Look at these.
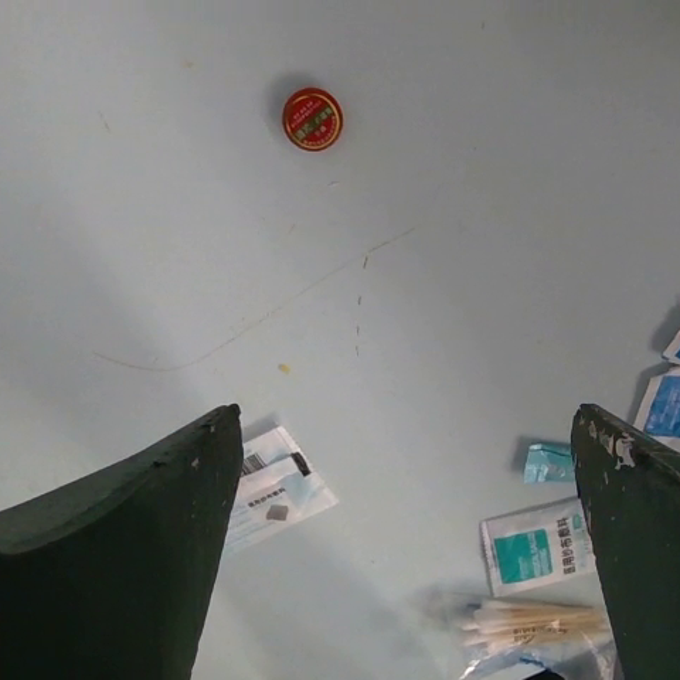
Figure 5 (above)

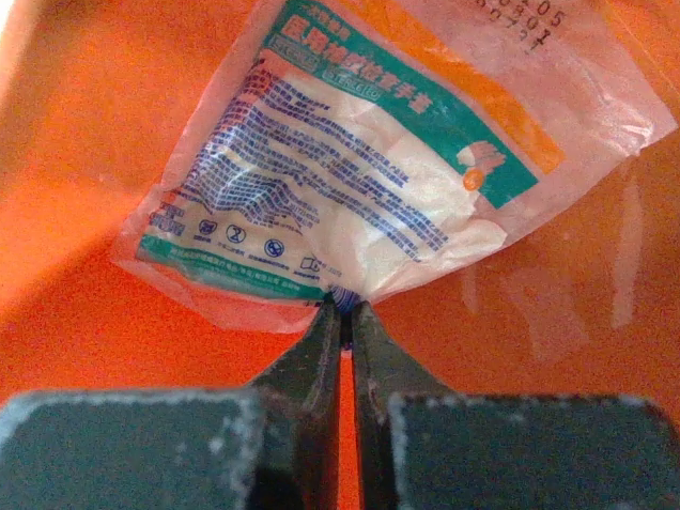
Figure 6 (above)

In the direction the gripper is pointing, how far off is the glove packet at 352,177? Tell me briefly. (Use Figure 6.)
0.5 inches in the pointing direction.
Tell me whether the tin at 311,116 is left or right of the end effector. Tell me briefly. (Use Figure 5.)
That's left.
